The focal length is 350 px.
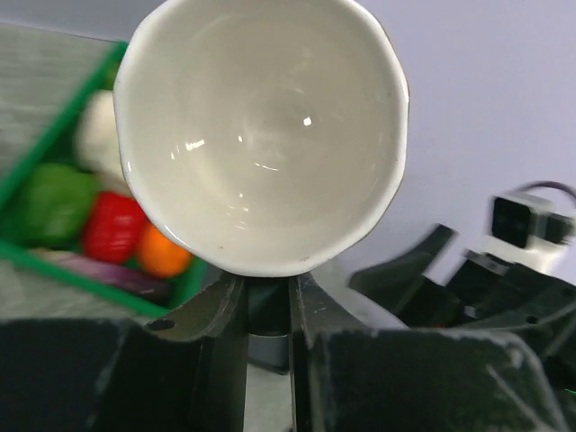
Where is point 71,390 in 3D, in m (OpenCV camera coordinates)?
(-0.019, 0.015, 0.031)

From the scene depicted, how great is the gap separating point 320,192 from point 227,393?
0.07 meters

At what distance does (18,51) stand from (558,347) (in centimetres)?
69.2

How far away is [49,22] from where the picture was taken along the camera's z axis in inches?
20.38

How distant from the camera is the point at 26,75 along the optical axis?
474 millimetres

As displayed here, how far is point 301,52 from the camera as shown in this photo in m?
0.11

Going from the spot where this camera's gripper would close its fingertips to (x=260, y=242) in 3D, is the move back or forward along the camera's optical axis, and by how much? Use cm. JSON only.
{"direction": "back", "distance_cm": 3.8}

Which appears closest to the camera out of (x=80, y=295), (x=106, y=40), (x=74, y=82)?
(x=80, y=295)

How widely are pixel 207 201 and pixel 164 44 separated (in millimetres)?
47

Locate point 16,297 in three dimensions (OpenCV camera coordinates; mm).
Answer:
(-296, 87, 381)

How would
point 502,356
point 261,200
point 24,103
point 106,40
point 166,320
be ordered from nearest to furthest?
1. point 502,356
2. point 166,320
3. point 261,200
4. point 24,103
5. point 106,40

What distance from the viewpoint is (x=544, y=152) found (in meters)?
0.60

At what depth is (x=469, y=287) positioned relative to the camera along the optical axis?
31.3 centimetres

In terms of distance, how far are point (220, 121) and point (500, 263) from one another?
0.939 feet

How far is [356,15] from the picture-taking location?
0.297 feet

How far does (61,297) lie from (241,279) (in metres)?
0.40

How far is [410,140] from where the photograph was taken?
0.73 metres

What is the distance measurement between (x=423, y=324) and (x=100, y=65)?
1.717 feet

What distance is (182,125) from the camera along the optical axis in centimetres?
11.3

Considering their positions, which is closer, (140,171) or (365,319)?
(140,171)

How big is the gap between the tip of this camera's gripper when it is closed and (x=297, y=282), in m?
0.04

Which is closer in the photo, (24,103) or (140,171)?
(140,171)

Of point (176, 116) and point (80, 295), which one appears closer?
point (176, 116)

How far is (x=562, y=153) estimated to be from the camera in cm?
58.9

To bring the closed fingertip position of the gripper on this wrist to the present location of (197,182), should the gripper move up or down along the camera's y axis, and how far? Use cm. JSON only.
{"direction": "up", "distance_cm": 3.0}

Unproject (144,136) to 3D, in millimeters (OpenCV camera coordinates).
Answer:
(-41, -23, 100)

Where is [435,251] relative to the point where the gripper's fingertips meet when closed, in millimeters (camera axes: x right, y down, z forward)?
(143, 13, 175)
